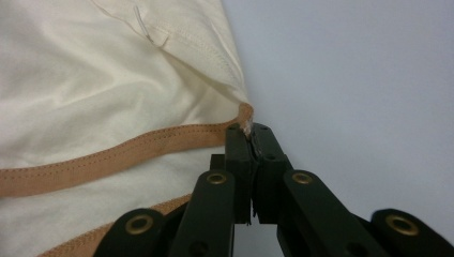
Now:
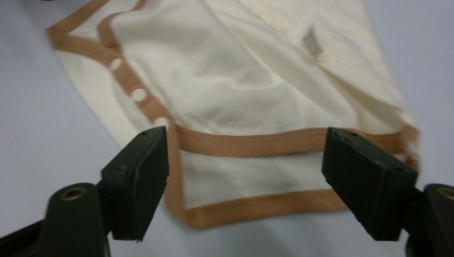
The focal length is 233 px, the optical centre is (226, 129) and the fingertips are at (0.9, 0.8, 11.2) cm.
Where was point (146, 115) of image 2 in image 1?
out of view
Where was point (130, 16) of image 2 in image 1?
out of view
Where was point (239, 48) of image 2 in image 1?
[55, 58]
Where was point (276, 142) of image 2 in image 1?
[116, 157]
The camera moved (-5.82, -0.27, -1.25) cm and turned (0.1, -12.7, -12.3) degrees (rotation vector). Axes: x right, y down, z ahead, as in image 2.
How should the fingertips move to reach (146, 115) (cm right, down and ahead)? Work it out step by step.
In image 1: out of view, so can't triangulate
Estimated depth ≈ 14.2 cm
Right of the camera = (x − centre x) × depth / focal length = (146 − 226) × 14.2 / 233 = -4.9 cm
Down from the camera = (y − centre y) × depth / focal length = (115 − 129) × 14.2 / 233 = -0.9 cm
Offset = (right, down, depth) − fingertips = (-4.9, -0.9, 14.2) − (0.9, 0.8, 11.2) = (-5.8, -1.7, 3.0) cm
Between the fingers? no
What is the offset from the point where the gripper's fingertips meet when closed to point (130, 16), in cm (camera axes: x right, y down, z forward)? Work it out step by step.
In image 1: out of view, so can't triangulate
Estimated depth ≈ 15.8 cm
Right of the camera = (x − centre x) × depth / focal length = (130 − 226) × 15.8 / 233 = -6.5 cm
Down from the camera = (y − centre y) × depth / focal length = (16 − 129) × 15.8 / 233 = -7.7 cm
Offset = (right, down, depth) − fingertips = (-6.5, -7.7, 15.8) − (0.9, 0.8, 11.2) = (-7.4, -8.5, 4.6) cm
Between the fingers? no
